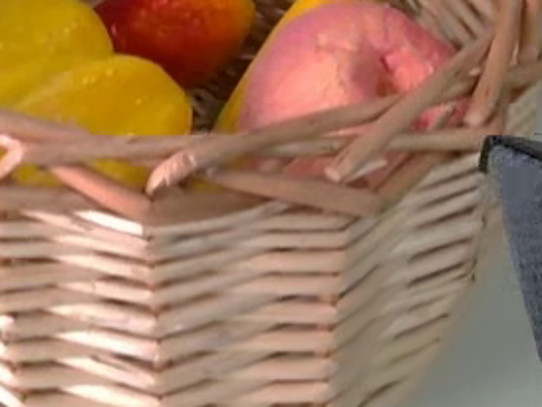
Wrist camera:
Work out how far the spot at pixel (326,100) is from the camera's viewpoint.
0.181 meters.
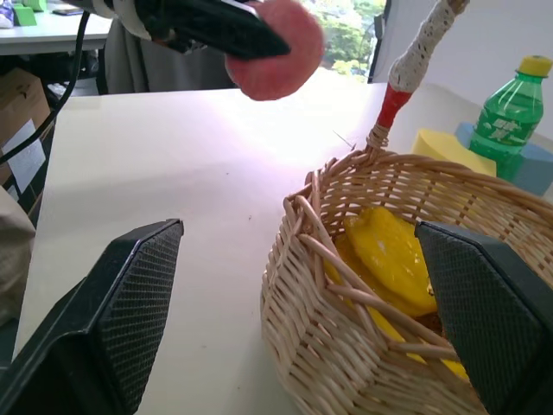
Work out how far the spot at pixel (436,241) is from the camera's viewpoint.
0.091 meters.
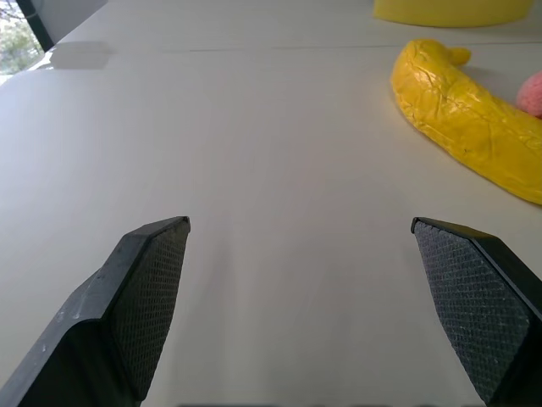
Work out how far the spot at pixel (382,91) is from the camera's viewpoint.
0.225 meters.
